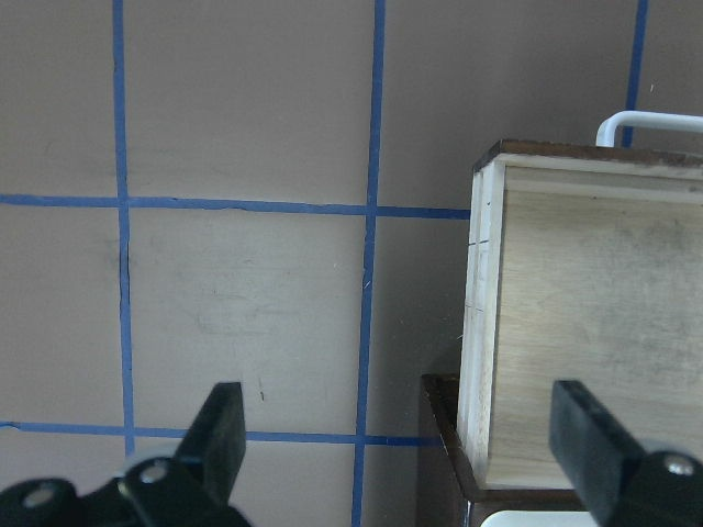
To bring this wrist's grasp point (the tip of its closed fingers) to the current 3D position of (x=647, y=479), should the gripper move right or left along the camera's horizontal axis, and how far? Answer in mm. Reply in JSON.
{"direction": "right", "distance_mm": 41}

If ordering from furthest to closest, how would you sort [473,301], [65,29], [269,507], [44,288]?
[269,507]
[44,288]
[65,29]
[473,301]

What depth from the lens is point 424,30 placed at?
0.473 meters

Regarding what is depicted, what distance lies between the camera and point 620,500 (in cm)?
8.0

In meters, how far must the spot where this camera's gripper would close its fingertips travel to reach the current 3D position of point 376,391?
0.378

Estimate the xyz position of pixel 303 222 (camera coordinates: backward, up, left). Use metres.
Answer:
(-0.499, 0.039, 0.055)

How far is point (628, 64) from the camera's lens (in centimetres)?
47.8

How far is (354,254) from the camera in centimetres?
50.4

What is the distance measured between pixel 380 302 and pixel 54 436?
368 mm

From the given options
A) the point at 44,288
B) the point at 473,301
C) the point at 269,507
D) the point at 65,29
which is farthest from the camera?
the point at 269,507

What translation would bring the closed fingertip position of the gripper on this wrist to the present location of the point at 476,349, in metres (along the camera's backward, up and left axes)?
(-0.211, -0.025, -0.072)

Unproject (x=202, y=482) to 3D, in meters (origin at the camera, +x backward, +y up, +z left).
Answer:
(-0.109, -0.047, 0.033)

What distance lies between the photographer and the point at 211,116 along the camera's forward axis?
0.484 meters

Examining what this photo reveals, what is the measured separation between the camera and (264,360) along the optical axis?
520 millimetres

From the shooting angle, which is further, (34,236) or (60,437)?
(60,437)

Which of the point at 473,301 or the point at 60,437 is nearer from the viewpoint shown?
the point at 473,301

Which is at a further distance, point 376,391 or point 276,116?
point 376,391

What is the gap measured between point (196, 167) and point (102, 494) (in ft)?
1.401

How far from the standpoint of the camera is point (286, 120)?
48.5 centimetres

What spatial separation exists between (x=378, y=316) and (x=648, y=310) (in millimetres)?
237

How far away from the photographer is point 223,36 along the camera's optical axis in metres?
0.474

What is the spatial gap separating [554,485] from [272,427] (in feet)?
0.912

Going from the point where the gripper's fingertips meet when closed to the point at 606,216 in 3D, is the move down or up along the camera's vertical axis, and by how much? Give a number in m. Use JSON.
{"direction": "up", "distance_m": 0.074}

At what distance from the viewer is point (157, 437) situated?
0.533 meters

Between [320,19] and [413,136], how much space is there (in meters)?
0.137

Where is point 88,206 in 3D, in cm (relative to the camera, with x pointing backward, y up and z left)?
(-49.7, 5.3, 26.3)

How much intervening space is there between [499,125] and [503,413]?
0.263 meters
